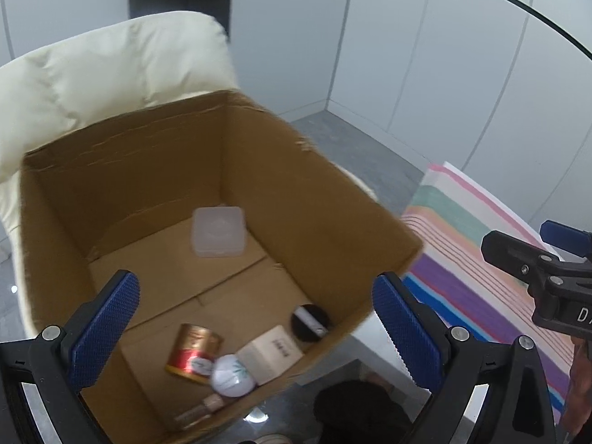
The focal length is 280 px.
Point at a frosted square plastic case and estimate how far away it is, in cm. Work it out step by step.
Location: (218, 231)
Endpoints: (191, 232), (246, 230)
Size in pixels = √((246 - 191)² + (232 - 230)²) = 55 px
Real size ≈ 8.4 cm
Depth = focal length · real size / size in pixels = 280 · 8.4 / 55 = 42.8 cm
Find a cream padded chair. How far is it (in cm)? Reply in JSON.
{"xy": [98, 78], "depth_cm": 38.4}
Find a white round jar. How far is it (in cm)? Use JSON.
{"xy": [232, 375], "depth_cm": 27.9}
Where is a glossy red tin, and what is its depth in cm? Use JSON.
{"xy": [193, 350], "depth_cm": 26.7}
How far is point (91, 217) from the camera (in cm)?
34.1
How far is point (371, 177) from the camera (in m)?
1.238
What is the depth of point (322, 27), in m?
1.191
